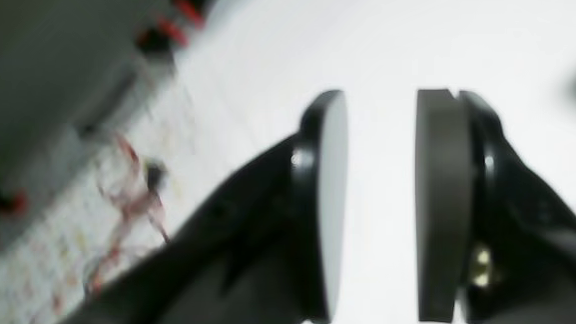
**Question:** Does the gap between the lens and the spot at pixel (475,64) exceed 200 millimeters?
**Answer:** Yes

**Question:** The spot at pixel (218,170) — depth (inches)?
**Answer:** 19.1 inches

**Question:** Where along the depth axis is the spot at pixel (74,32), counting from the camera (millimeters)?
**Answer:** 764 millimeters

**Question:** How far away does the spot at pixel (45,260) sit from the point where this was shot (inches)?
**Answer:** 24.3 inches

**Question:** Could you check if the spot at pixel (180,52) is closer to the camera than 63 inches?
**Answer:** Yes

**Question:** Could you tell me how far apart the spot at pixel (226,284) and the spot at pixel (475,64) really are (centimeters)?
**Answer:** 28.5 centimeters

